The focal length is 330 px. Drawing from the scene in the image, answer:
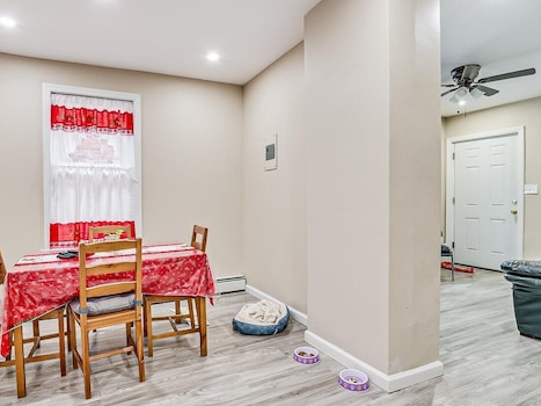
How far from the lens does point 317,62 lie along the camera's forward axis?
2.62 metres

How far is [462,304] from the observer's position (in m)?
4.01

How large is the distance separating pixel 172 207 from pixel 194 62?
166 cm

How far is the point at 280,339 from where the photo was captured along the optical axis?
286 cm

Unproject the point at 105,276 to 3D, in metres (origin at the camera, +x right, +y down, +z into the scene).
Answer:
(-1.14, 0.51, 2.13)

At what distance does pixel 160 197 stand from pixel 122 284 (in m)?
1.87

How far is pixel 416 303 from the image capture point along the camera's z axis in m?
2.24

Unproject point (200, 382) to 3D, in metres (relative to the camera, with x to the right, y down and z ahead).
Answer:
(-0.47, 1.20, 2.14)

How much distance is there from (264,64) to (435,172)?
2211 millimetres

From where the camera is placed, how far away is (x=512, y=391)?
225 cm

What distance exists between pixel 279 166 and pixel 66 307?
234cm

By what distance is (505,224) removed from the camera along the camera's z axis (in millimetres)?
5652

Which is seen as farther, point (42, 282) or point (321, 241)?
point (321, 241)

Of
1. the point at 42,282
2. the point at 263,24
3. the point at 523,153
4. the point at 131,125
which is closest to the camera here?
the point at 42,282

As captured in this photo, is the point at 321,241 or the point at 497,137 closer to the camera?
the point at 321,241

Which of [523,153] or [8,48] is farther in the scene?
[523,153]

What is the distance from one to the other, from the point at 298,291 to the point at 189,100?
2.56 m

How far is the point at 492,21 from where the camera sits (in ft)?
9.96

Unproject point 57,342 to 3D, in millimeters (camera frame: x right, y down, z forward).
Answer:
(-1846, 1209, 2608)

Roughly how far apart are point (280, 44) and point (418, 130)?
170 cm

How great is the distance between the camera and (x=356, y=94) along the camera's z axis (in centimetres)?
230

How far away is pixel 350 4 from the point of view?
2.32 metres

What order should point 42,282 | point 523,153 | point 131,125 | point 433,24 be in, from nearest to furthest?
point 42,282 < point 433,24 < point 131,125 < point 523,153
